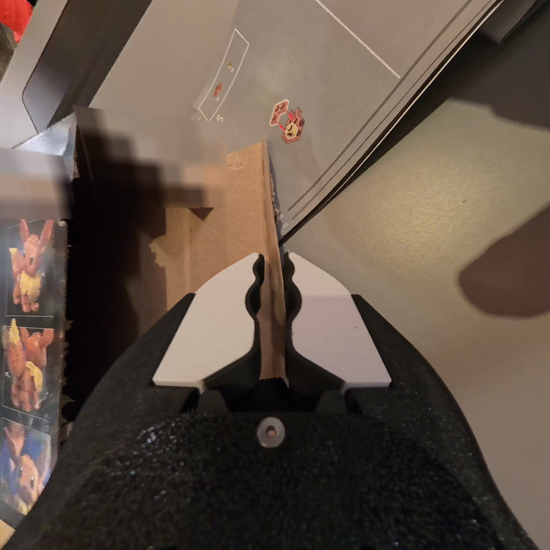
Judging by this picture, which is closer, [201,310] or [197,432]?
[197,432]

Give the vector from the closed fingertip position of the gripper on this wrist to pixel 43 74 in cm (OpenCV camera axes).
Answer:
(-27.7, -23.1, 13.4)

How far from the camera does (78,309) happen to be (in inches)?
9.30

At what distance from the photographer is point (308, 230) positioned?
0.488 feet

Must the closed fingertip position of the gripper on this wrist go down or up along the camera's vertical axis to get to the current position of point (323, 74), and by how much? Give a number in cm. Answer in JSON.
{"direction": "up", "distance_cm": 9.7}

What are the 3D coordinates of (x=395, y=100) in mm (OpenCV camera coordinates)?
(56, -81, 107)

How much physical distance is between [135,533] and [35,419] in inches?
5.48

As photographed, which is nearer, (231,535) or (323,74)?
(231,535)

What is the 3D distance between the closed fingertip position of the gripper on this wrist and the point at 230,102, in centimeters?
11.9

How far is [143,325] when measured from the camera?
202mm

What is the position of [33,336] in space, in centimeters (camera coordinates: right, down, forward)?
(-13.3, 3.4, 12.6)

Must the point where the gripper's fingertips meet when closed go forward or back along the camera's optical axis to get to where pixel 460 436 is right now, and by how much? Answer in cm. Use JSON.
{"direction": "back", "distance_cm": 9.1}

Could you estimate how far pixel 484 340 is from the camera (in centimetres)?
11.3

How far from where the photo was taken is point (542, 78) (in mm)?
106

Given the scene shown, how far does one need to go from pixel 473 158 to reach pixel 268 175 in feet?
0.354

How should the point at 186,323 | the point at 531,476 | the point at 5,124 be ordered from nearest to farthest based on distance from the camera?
the point at 186,323 < the point at 531,476 < the point at 5,124

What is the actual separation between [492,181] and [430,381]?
0.111m

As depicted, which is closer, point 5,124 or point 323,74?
point 323,74

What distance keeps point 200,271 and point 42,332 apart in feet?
0.304

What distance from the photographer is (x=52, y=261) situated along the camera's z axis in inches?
4.76

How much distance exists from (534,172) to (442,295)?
0.225ft

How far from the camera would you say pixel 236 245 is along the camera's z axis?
165 millimetres

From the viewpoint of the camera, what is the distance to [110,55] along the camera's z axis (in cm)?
22.9

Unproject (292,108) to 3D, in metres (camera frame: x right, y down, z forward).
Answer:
(0.011, -0.101, 0.139)

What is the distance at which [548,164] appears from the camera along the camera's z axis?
0.105 metres

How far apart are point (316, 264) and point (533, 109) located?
123 millimetres

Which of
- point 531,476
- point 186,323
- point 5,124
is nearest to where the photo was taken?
point 186,323
